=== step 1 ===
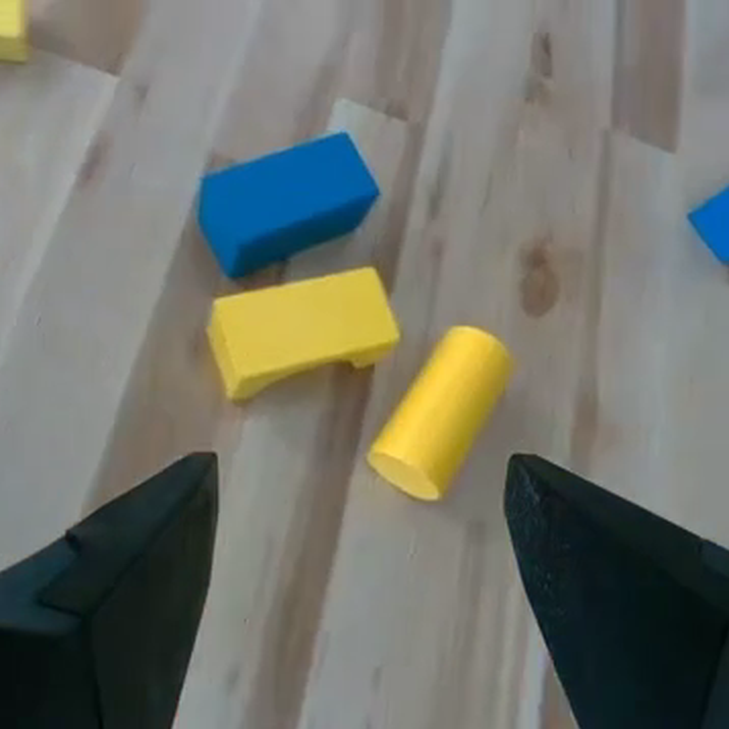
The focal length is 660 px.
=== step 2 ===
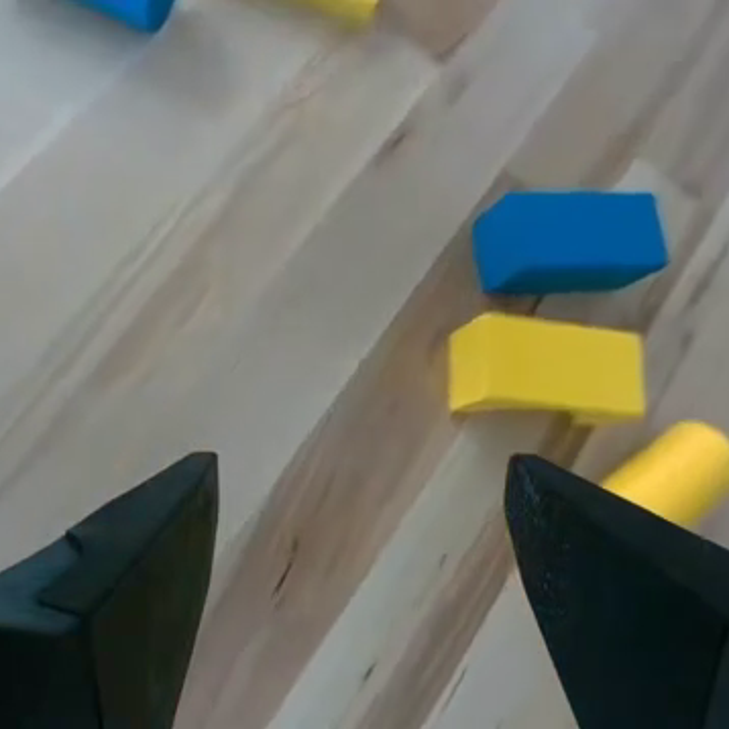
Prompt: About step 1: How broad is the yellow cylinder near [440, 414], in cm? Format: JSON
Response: {"result_cm": 3.0}

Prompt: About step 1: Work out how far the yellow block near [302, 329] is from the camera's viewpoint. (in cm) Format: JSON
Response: {"result_cm": 22.3}

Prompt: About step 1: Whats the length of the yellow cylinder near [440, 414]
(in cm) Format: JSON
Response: {"result_cm": 6.6}

